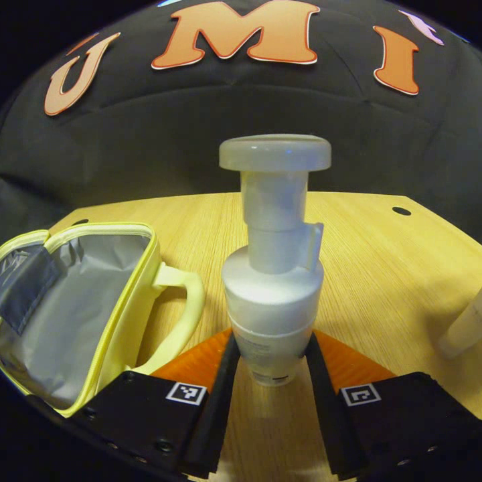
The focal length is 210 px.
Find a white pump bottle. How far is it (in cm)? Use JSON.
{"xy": [272, 268], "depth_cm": 8.7}
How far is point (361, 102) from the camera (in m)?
0.395
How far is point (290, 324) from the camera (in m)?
0.089
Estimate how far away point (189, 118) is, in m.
0.388
